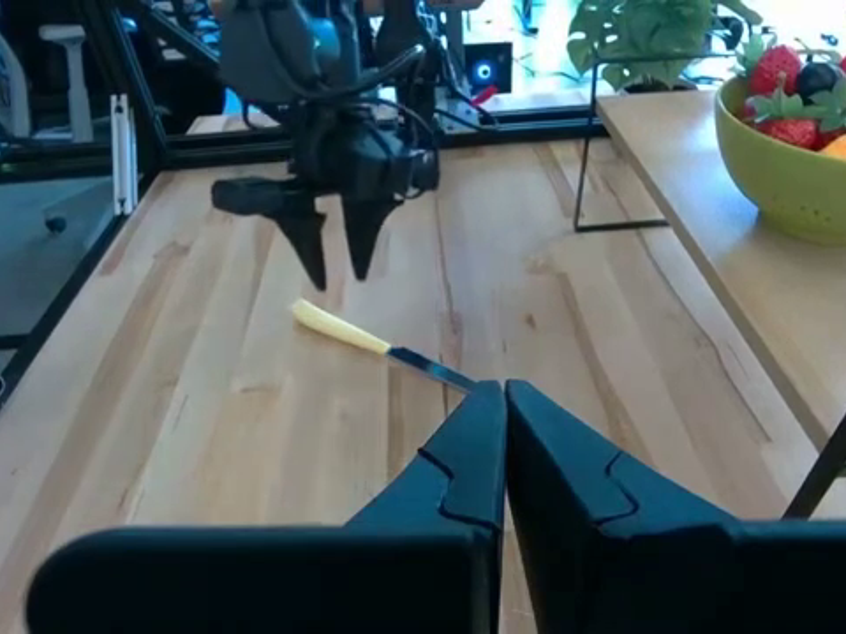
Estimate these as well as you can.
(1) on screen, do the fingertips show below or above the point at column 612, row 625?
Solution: above
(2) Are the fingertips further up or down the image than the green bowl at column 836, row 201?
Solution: down
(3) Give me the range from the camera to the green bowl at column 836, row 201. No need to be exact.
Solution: 286 mm
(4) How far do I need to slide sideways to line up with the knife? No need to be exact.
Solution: left: 140 mm
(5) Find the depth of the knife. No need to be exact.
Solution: 515 mm
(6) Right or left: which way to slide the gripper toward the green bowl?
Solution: right
